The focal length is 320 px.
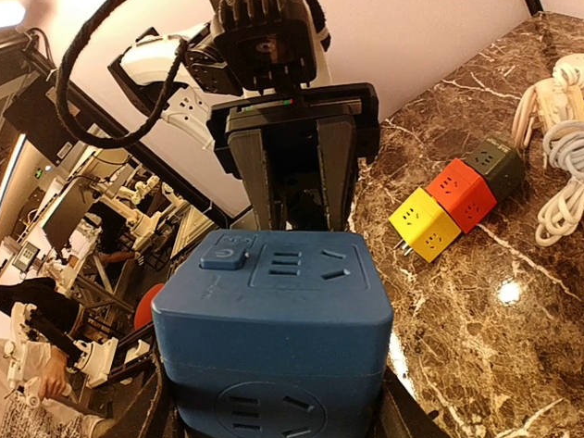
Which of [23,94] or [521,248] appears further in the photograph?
[23,94]

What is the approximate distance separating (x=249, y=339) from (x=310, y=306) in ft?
0.053

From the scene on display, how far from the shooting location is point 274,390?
0.071 meters

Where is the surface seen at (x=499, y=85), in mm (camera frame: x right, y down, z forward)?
(385, -245, 466)

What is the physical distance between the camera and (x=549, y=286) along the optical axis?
9.81 inches

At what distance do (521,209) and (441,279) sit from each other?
0.135m

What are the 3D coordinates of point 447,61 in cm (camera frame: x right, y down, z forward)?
(35.8, -35.9, 60.7)

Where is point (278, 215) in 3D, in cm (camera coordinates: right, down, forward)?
(-0.7, -0.2, 16.7)

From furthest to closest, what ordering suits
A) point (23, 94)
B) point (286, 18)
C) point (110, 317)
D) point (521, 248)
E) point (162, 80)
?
point (110, 317), point (23, 94), point (162, 80), point (521, 248), point (286, 18)

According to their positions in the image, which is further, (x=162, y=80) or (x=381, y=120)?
(x=381, y=120)

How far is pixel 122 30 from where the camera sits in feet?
1.754

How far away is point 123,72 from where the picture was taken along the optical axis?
0.377 m

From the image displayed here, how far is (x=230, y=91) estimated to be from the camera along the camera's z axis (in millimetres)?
266

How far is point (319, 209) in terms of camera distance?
0.664ft

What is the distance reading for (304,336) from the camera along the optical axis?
67 mm

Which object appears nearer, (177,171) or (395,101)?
(395,101)

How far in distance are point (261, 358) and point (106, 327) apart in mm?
3094

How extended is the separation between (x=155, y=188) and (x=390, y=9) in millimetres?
1067

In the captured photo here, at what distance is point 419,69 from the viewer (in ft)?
2.026

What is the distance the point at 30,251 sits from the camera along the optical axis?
266.6cm

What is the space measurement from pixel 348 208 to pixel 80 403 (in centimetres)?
118.5

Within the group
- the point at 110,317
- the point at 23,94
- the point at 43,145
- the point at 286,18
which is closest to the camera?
the point at 286,18

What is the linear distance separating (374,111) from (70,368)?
103.7cm
